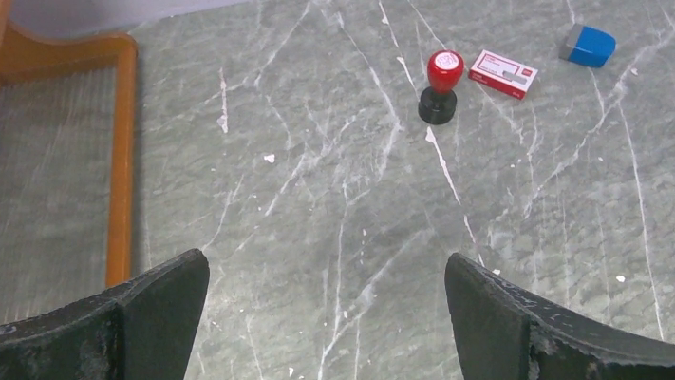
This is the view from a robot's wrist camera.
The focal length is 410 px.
gap between jaw tips and the red-and-white box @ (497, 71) in cm? Digits only.

41.1

